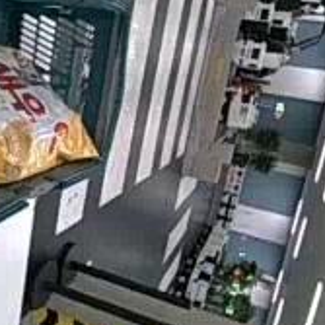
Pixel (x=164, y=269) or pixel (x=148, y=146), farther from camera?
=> It's pixel (x=164, y=269).
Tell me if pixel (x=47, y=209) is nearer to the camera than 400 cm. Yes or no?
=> yes
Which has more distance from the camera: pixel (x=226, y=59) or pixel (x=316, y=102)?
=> That's pixel (x=316, y=102).
